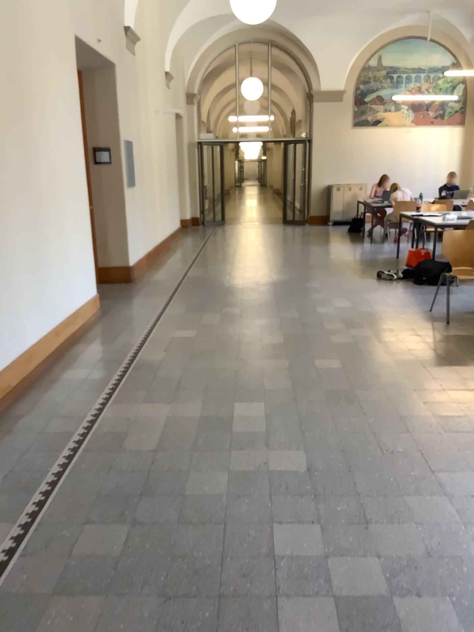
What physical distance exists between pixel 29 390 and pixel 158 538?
6.30 feet

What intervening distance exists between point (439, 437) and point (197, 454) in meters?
1.33

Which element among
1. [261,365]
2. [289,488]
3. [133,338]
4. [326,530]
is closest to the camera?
[326,530]

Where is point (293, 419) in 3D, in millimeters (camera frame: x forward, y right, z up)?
(3174, 346, -662)

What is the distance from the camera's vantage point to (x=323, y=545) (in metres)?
2.11

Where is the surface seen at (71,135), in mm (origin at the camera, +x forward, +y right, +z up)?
(4715, -1461, 1540)

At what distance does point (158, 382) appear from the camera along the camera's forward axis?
375cm

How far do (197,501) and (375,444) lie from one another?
104 cm

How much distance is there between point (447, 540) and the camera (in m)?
2.13

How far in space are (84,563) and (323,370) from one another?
7.60 ft

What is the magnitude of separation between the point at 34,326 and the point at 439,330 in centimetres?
344

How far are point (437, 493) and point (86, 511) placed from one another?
1.58m

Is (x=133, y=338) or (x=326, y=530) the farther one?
(x=133, y=338)

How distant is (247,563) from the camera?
2.02m

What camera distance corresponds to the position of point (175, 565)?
201 centimetres

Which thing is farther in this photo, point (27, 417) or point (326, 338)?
point (326, 338)

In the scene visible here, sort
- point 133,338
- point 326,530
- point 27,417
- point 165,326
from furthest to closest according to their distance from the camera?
1. point 165,326
2. point 133,338
3. point 27,417
4. point 326,530

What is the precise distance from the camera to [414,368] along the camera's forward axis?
3.94 meters

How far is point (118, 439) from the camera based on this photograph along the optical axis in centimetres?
297

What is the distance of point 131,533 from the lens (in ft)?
7.19

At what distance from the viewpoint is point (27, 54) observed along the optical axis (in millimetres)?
3875

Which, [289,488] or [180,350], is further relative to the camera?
[180,350]

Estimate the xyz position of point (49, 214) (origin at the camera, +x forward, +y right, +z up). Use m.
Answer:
(4.24, -1.49, 0.75)
